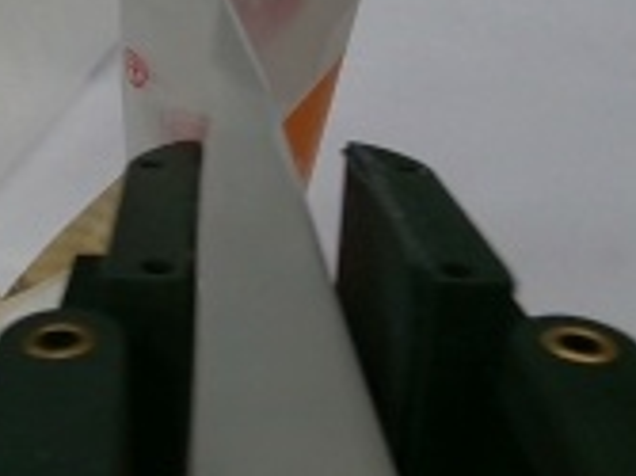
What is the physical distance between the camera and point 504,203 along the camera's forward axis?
0.814ft

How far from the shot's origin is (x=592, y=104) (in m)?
0.27

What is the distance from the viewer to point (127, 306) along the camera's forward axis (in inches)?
2.98

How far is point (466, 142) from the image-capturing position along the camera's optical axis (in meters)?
0.27

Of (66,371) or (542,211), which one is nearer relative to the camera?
(66,371)

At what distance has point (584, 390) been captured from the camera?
0.07 m

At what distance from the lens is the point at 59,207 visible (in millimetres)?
254

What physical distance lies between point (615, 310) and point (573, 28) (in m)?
0.12

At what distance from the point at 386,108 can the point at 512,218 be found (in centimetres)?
6.0

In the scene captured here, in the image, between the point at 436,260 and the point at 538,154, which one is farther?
the point at 538,154

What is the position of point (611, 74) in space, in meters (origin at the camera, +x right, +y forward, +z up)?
(0.095, 0.284, 0.054)

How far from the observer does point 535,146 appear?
0.864 feet

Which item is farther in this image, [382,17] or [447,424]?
[382,17]

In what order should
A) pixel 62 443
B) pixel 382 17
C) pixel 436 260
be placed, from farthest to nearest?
pixel 382 17 → pixel 436 260 → pixel 62 443

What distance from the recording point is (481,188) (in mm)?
252

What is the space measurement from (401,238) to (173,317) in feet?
0.08

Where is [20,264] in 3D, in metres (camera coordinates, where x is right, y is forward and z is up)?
(-0.089, 0.239, -0.008)

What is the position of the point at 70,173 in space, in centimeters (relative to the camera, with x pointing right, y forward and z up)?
(-8.2, 26.5, 2.1)

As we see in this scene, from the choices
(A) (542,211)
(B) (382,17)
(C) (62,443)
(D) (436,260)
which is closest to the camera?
(C) (62,443)

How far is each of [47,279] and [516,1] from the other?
0.20m

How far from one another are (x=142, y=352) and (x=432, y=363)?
0.088 ft

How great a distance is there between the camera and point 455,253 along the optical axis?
8.2cm

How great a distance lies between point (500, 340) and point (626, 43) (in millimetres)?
244
